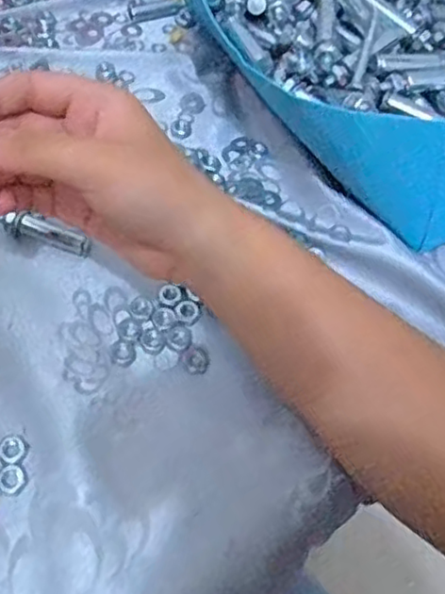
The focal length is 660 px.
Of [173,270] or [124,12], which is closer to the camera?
[173,270]

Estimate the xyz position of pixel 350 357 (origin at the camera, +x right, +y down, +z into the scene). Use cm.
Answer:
(5.8, 2.7, 30.5)

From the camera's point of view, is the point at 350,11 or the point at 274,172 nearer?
the point at 350,11

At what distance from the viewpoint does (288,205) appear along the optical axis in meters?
0.418

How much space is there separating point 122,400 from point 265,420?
74 mm

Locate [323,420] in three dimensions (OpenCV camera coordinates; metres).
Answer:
(0.047, 0.058, 0.318)

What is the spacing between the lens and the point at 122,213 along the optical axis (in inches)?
10.84

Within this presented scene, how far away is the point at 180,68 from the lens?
0.470 metres

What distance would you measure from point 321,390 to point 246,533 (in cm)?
7.8

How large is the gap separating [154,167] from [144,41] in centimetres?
25.1

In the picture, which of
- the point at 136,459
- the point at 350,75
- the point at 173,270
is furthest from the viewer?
the point at 350,75

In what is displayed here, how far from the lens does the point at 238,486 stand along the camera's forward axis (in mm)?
329

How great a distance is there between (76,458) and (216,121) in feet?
0.808

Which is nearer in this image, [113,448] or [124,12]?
[113,448]

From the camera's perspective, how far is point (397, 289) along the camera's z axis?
393 mm

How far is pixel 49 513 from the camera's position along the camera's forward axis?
308mm

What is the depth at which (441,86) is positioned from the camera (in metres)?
0.385

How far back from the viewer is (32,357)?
0.343 metres

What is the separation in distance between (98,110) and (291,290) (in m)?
0.119

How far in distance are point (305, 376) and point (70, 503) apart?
0.125 meters

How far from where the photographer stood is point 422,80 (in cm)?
38.2

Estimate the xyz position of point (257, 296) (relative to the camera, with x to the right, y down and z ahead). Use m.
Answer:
(0.016, -0.001, 0.302)

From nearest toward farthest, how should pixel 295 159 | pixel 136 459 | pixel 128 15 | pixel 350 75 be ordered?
pixel 136 459, pixel 350 75, pixel 295 159, pixel 128 15
